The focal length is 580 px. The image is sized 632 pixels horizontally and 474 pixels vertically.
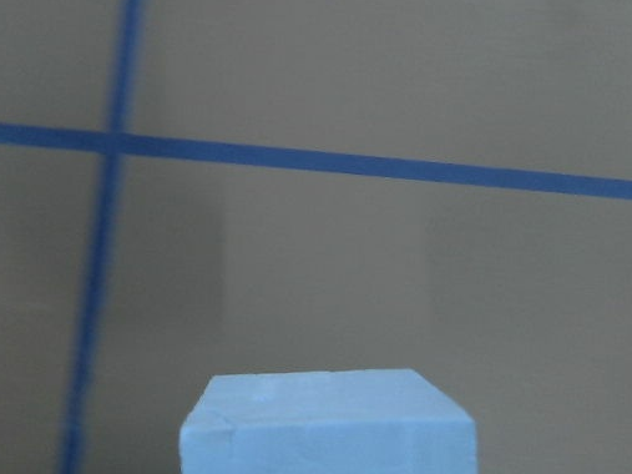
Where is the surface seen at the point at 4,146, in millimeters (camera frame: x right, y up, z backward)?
(-147, 43, -266)

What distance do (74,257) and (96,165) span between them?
0.045 metres

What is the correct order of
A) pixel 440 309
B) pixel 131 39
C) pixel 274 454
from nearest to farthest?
pixel 274 454 → pixel 131 39 → pixel 440 309

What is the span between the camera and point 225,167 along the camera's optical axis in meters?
0.280

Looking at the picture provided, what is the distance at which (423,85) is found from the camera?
0.961 feet

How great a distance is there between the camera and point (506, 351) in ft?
0.983

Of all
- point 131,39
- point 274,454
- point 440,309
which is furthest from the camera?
point 440,309

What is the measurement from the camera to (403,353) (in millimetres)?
293

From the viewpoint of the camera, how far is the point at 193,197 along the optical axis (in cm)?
27.8

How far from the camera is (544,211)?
0.303 meters

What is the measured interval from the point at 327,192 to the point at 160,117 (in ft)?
0.292

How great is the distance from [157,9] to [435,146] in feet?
0.500

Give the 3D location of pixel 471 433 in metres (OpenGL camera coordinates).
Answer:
(0.040, -0.051, -0.153)

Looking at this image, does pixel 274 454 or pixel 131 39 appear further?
pixel 131 39

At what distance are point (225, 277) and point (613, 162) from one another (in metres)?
0.209

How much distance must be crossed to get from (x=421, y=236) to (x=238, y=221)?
9.2cm

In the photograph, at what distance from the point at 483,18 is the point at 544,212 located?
0.341 feet

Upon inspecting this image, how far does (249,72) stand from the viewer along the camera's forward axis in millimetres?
281

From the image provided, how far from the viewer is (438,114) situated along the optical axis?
0.965ft

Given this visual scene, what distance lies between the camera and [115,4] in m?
0.272

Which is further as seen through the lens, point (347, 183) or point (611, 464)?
point (611, 464)

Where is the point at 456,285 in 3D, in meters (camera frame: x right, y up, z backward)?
(0.071, -0.024, -0.296)
